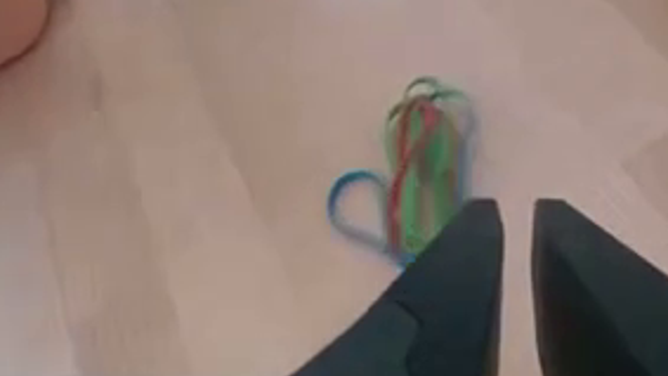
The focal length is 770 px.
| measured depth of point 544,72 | 33.2 centimetres |
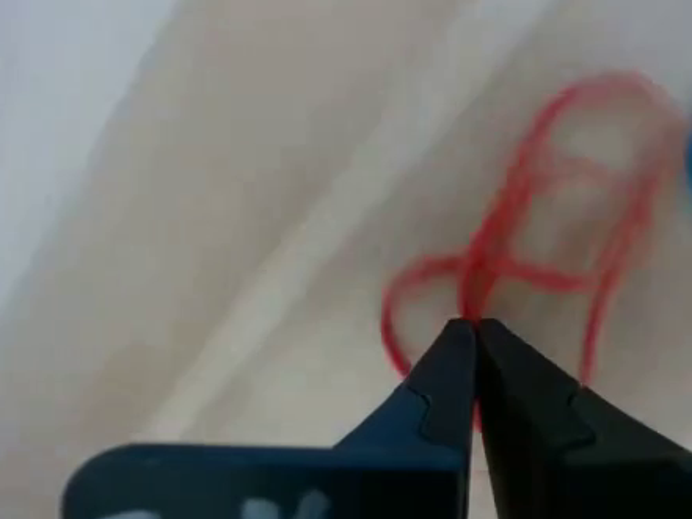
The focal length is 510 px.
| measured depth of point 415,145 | 10.3 centimetres |
